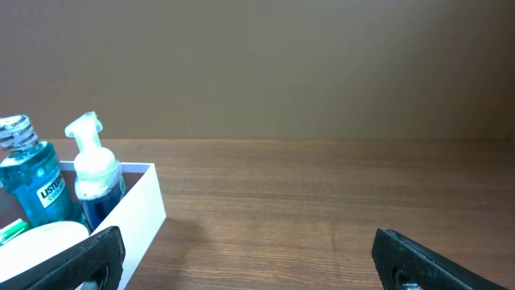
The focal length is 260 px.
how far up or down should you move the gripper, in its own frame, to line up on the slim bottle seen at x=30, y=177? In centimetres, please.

The up/down move of the end effector in its own frame that lines it up with the slim bottle seen at x=30, y=177 is 8.2 cm down.

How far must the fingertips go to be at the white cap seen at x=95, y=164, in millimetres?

That's about 268 mm.

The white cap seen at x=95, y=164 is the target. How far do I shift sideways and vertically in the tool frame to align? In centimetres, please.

The sideways and vertical offset from the gripper's axis to the white cap seen at x=95, y=164 is 18.2 cm left and 7.2 cm down.

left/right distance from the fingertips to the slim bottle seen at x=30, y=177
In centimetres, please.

25.1 cm left to line up with the slim bottle seen at x=30, y=177.

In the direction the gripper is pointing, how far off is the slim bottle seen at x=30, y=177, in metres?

Estimated 0.173 m.

